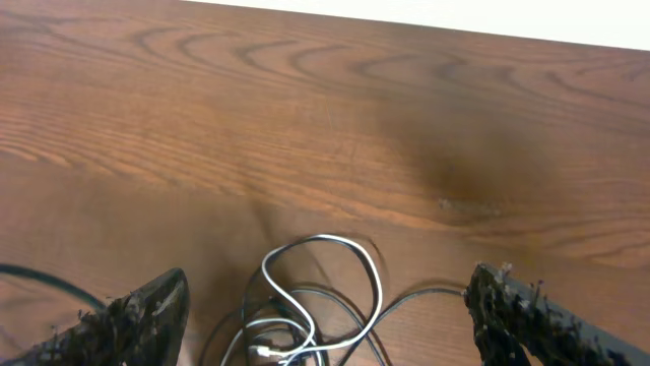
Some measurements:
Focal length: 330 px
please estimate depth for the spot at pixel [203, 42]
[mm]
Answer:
approximately 577 mm
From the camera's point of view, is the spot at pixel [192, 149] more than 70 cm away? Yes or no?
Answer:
no
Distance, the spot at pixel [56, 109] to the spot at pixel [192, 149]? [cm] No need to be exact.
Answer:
approximately 26 cm
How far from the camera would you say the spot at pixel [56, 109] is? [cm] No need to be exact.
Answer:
approximately 55 cm
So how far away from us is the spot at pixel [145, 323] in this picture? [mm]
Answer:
approximately 75 mm
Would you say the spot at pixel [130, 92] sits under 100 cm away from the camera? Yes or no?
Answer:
yes
